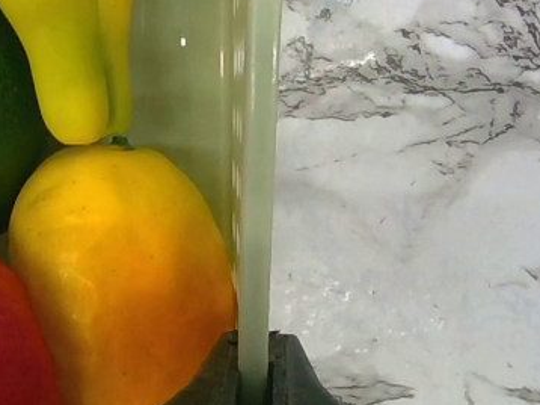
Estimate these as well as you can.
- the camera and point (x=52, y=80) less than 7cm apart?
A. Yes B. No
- B
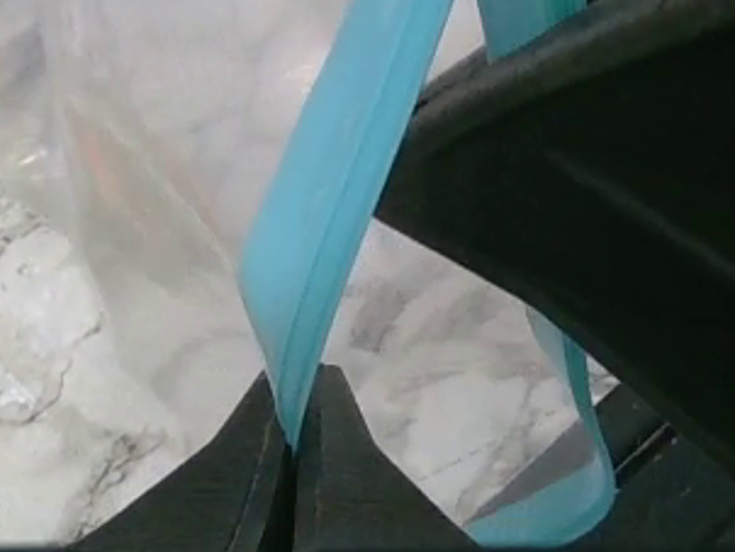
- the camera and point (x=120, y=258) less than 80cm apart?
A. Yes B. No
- A
